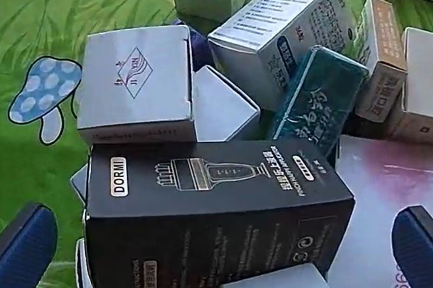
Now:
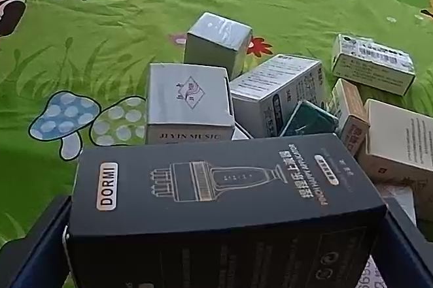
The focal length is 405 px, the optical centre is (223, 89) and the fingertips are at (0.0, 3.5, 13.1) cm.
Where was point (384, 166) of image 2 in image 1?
[426, 125]
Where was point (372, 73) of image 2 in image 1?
out of view
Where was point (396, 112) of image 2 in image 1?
out of view
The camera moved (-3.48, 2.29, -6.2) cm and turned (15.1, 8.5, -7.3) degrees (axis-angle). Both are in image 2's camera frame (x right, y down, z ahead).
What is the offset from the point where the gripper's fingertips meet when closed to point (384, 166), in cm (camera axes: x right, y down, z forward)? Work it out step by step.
Match in image 1: (426, 125)
Lens distortion: significant, but it mostly cancels in the depth
Corrected for the turn = (426, 125) rotated by (-15.1, -8.5, 7.3) degrees = (353, 255)
Shift in y = 255 − 166 = 89 px
Pixels from centre = 255 − 89 = 166 px
Depth = (focal length × move down − pixels from centre × move ahead) ÷ shift = (405 × 2.29 − 166 × (-6.2)) ÷ 89 = (927.45 − (-1029.2)) ÷ 89 = 1956.65 ÷ 89 = 22.0 cm
Right of the camera ≈ 9.4 cm
Down from the camera ≈ 4.5 cm
From the fingertips = (right, down, depth) − fingertips = (9.4, 4.5, 22.0) − (0.0, 3.5, 13.1) = (9.4, 1.0, 8.9) cm
If I closed now, would that point be between the fingertips? no
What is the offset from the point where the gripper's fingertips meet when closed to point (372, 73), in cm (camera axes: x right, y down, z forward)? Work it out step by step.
Match in image 1: out of view, so can't triangulate
Estimated depth ≈ 33.6 cm
Right of the camera ≈ 13.0 cm
Down from the camera ≈ -1.4 cm
From the fingertips = (right, down, depth) − fingertips = (13.0, -1.4, 33.6) − (0.0, 3.5, 13.1) = (13.0, -4.9, 20.5) cm
If I closed now, would that point be between the fingertips? no
